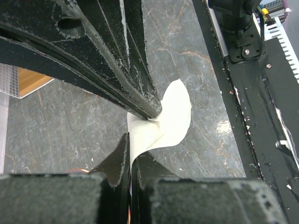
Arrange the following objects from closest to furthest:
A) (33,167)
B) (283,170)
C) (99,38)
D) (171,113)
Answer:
(99,38), (171,113), (283,170), (33,167)

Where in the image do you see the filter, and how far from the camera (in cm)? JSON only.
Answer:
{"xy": [170, 122], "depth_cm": 11.9}

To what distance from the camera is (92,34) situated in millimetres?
70

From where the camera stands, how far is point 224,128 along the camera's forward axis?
0.447m

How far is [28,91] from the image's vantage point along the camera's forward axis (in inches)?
26.67

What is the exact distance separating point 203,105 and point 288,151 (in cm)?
18.1

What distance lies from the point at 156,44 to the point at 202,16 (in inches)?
5.52

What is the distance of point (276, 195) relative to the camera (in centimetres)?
38.7

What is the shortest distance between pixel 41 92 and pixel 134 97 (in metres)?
0.673

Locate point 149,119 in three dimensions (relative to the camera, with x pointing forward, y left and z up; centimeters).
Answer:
(12.1, 0.0, -0.4)

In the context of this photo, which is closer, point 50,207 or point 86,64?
point 50,207

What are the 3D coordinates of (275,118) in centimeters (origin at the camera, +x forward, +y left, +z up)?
(41.9, -24.9, -1.4)

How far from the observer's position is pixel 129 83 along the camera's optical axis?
9.7 centimetres

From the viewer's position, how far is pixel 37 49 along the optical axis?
0.066m

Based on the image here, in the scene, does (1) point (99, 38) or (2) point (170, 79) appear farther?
(2) point (170, 79)

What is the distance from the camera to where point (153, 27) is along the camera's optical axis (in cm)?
57.9

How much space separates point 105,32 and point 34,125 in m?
0.668

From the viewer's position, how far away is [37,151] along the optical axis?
1.974 ft
